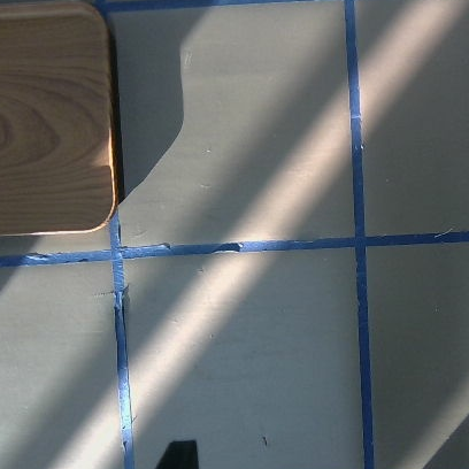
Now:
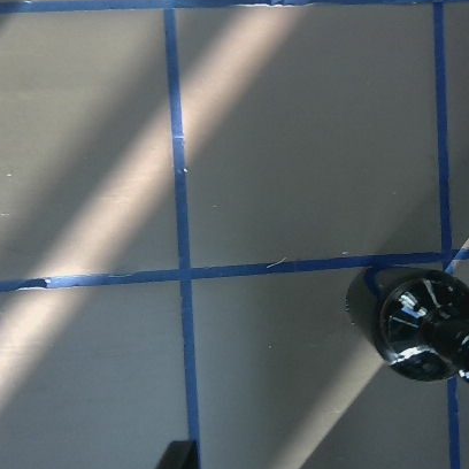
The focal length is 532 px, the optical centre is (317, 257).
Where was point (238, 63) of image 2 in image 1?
[412, 48]
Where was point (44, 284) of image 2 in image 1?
[237, 248]
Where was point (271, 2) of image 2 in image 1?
out of view
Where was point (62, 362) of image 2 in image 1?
[251, 318]
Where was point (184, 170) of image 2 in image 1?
[361, 147]
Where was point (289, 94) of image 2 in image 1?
[458, 76]
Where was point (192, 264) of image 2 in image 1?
[366, 233]
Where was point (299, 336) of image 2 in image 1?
[463, 300]
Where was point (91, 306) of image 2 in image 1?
[276, 269]
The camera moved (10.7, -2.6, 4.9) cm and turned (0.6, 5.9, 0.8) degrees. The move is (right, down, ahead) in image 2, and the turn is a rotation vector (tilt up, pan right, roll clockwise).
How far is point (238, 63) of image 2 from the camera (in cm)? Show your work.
Same point in image 1: (412, 48)
Lens distortion: small
Without the rotation = (412, 48) rotated by (-0.6, -5.9, -0.8) degrees = (353, 56)
Parallax in x = 353 − 238 = 115 px
Pixels from centre = 353 − 317 = 36 px
Depth = (focal length × move right − pixels from centre × move ahead) ÷ parallax = (532 × 10.7 − 36 × 4.9) ÷ 115 = (5692.4 − 176.4) ÷ 115 = 5516 ÷ 115 = 48.0 cm
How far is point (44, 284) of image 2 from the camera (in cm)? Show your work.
Same point in image 1: (237, 248)
Lens distortion: small
Without the rotation = (237, 248) rotated by (-0.6, -5.9, -0.8) degrees = (180, 255)
Parallax in x = 180 − 44 = 136 px
Pixels from centre = 180 − 317 = -137 px
Depth = (focal length × move right − pixels from centre × move ahead) ÷ parallax = (532 × 10.7 − (-137) × 4.9) ÷ 136 = (5692.4 − (-671.3)) ÷ 136 = 6363.7 ÷ 136 = 46.8 cm
